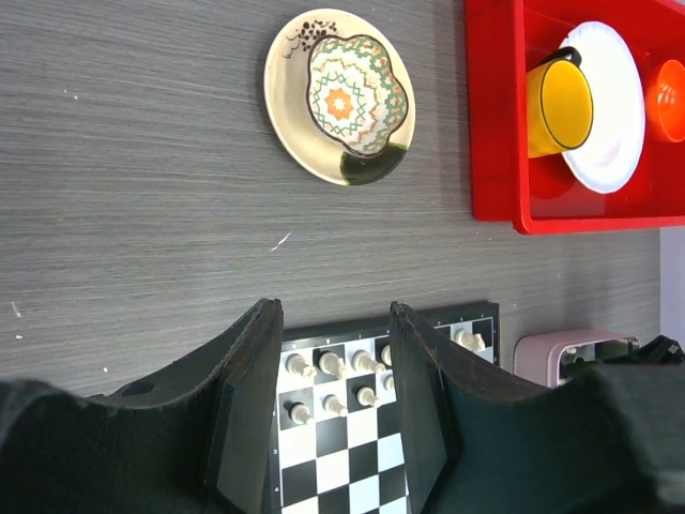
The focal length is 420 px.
| farther from viewpoint the surface at (62, 178) vs the surface at (474, 473) | the surface at (62, 178) |
| d(the surface at (36, 186), the surface at (244, 39)) | 19 centimeters |
| farther target (the surface at (36, 186), the surface at (461, 421)) | the surface at (36, 186) |
| nearer item, the surface at (228, 193) vs the surface at (476, 277) | the surface at (228, 193) |
